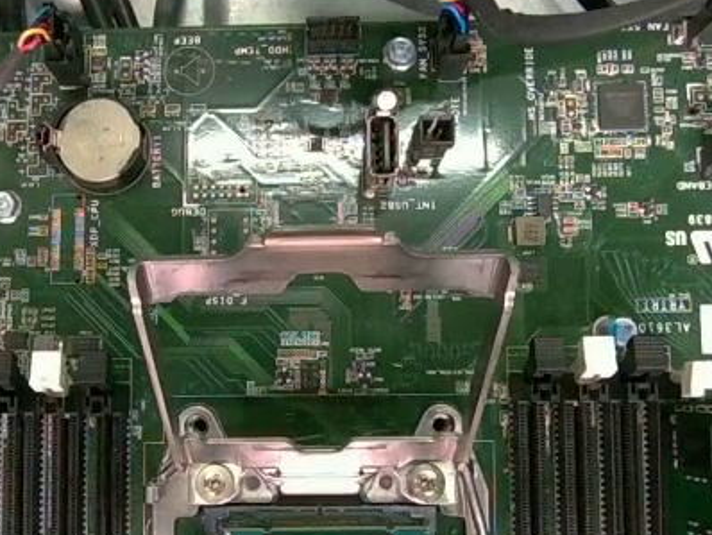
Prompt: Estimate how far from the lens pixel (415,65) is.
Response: Approximately 17.6 centimetres.

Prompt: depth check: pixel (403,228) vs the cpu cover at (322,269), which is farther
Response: Pixel (403,228).

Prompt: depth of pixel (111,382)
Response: Approximately 15.0 centimetres.

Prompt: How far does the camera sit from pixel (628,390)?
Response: Approximately 15.6 centimetres.

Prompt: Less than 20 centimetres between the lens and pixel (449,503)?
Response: Yes.

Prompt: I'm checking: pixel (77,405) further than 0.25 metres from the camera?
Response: No.

